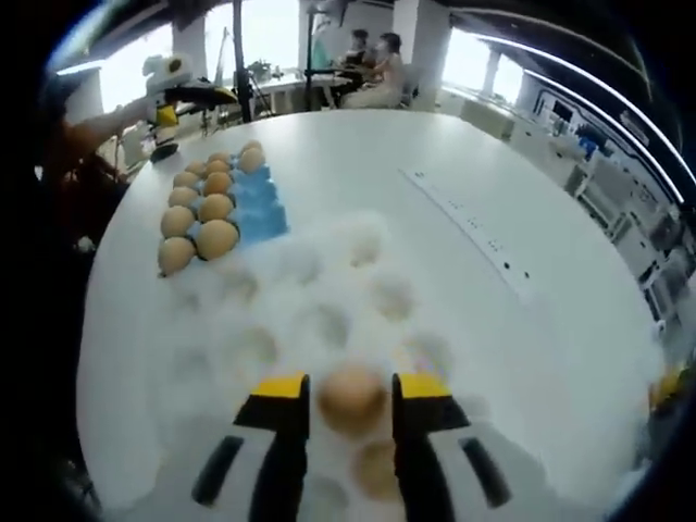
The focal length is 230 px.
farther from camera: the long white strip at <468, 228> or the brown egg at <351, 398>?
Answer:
The long white strip
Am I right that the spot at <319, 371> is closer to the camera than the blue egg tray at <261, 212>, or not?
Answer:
Yes
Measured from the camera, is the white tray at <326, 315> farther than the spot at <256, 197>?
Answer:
No
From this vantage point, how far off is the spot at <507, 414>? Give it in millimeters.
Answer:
127 millimeters
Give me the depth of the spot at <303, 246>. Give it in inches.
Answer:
7.4 inches
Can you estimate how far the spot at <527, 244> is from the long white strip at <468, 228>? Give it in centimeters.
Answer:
11.1 centimeters
